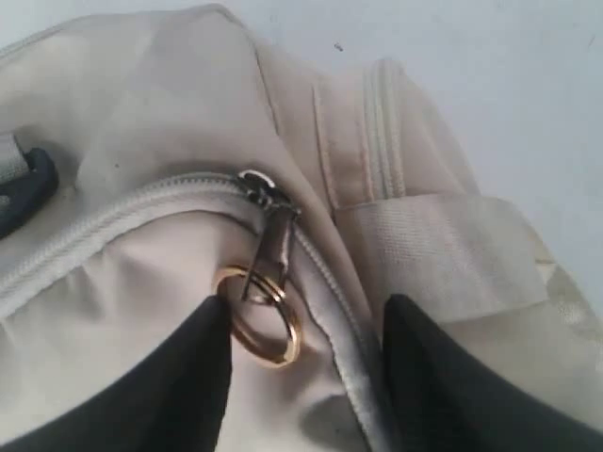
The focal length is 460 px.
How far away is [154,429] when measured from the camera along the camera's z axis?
0.069 meters

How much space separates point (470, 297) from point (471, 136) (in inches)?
5.96

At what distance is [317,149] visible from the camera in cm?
14.4

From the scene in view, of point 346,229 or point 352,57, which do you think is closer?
point 346,229

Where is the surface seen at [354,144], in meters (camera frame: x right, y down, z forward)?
(0.017, -0.018, 0.141)

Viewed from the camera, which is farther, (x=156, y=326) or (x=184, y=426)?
(x=156, y=326)

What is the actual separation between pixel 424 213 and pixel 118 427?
0.101 m

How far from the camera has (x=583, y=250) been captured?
0.774 ft

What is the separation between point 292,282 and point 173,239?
1.34 inches

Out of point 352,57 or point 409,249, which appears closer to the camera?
point 409,249

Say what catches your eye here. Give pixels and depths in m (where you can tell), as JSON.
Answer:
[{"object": "gold ring", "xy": [259, 320]}, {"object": "webbing handle", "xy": [443, 254], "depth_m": 0.135}]

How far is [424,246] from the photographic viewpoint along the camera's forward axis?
0.445 feet

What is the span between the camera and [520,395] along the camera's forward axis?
0.244ft

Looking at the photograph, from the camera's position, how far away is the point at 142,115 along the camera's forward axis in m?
0.128

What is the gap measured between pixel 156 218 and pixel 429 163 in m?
0.085

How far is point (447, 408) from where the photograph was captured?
7.8 cm

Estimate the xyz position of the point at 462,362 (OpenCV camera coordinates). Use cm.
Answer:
(2.9, 2.8, 8.4)

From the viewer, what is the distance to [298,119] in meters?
0.144
